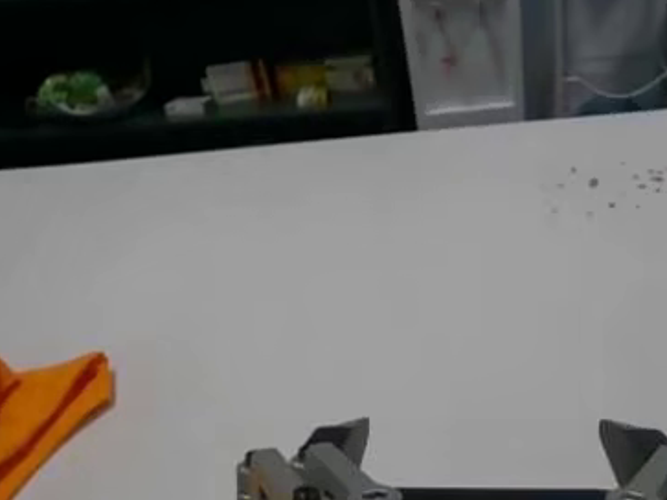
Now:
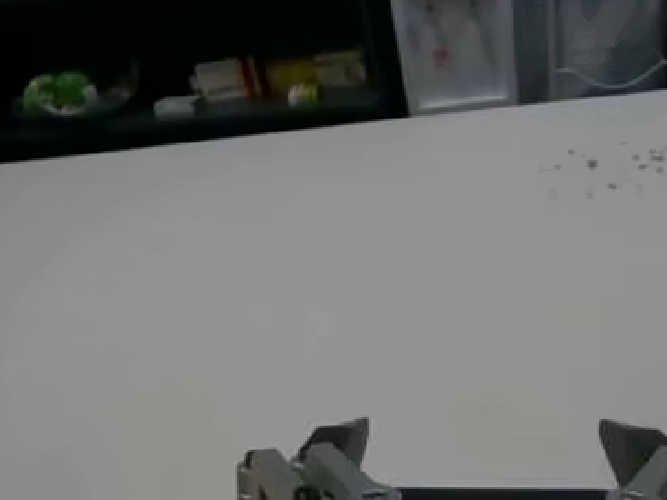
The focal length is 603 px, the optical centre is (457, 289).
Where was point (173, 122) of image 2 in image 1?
[184, 123]
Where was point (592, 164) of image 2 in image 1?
[593, 183]
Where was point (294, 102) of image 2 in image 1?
[303, 104]
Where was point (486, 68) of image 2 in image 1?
[493, 75]
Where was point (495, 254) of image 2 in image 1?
[497, 271]
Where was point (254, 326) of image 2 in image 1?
[266, 336]
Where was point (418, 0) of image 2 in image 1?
[426, 8]
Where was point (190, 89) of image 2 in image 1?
[201, 90]
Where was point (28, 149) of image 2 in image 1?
[40, 148]
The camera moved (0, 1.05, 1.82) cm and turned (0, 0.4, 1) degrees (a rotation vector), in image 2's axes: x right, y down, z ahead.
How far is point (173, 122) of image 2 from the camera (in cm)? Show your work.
Match in image 1: (184, 123)
Lens distortion: small
Without the rotation = (184, 123) rotated by (0, -0.4, -1) degrees = (176, 127)
Parallax in y = 127 - 122 = 5 px, too small to triangulate
Depth ≈ 173.7 cm
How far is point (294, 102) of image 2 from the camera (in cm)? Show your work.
Match in image 1: (303, 104)
Lens distortion: small
Without the rotation = (303, 104) rotated by (0, -0.4, -1) degrees = (295, 106)
Parallax in y = 106 - 102 = 4 px, too small to triangulate
Depth ≈ 171.9 cm
